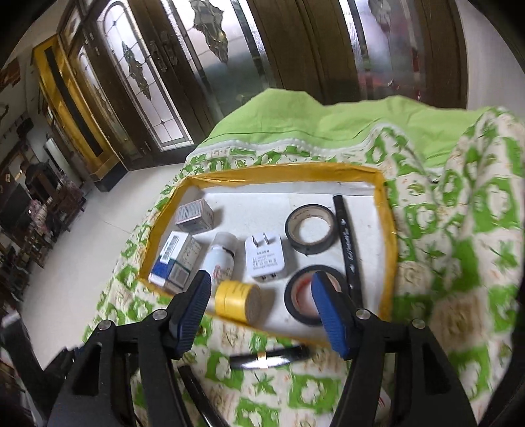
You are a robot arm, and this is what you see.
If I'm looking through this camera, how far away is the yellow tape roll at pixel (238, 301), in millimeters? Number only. 169
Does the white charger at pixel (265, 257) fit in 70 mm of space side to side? Yes.
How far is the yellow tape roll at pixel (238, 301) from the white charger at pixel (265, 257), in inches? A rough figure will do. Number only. 2
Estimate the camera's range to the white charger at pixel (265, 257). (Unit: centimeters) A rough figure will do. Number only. 21
